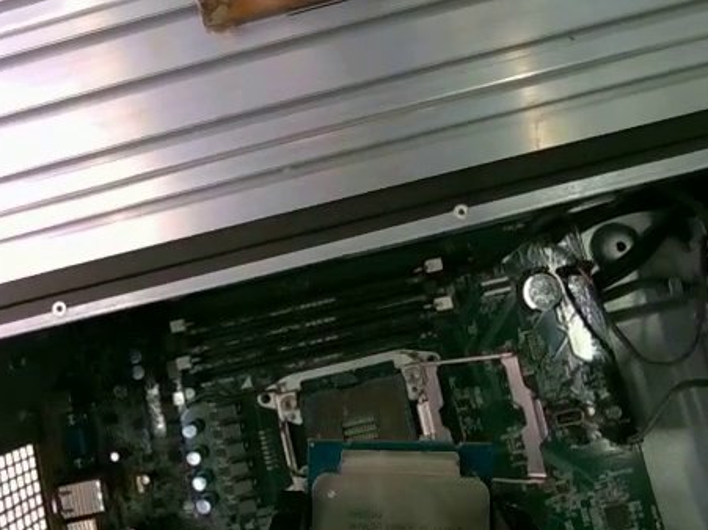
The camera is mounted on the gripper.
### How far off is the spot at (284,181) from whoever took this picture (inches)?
I'd estimate 14.9 inches.

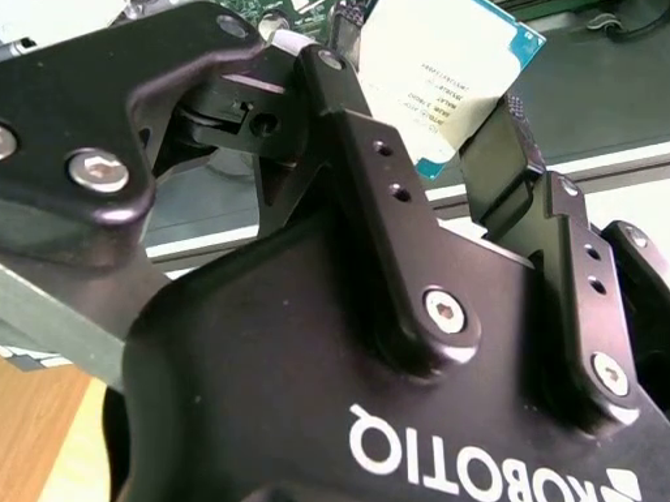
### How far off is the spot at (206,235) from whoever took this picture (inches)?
I'd estimate 10.2 inches.

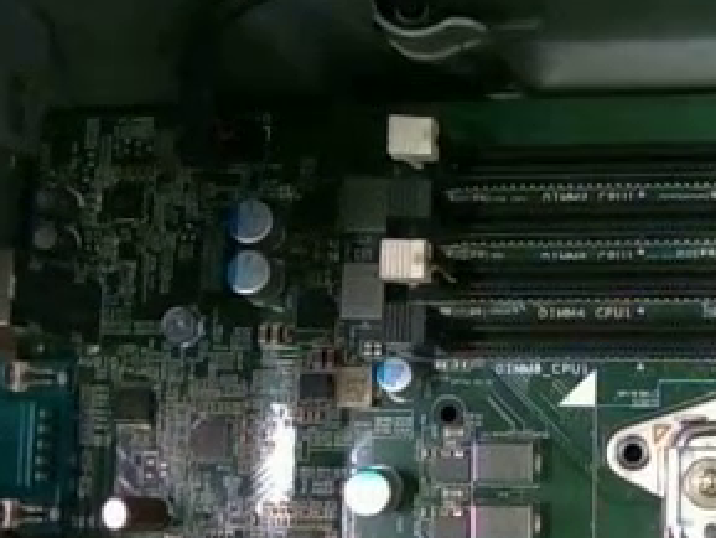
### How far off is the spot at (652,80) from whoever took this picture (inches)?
I'd estimate 6.8 inches.

